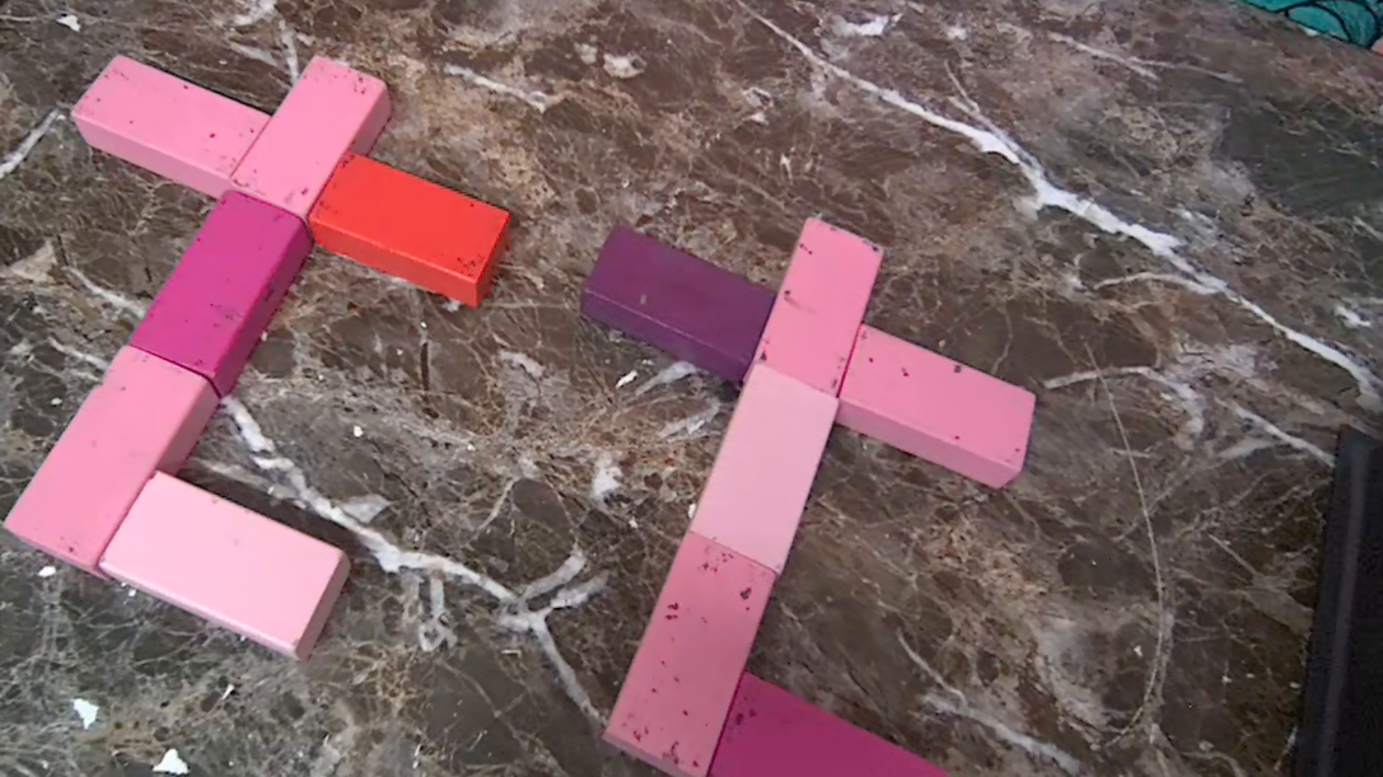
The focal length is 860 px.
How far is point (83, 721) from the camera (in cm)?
23.4
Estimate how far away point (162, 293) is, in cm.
26.6
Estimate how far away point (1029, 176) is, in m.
0.33
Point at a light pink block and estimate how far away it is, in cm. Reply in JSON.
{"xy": [937, 408], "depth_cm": 27.5}
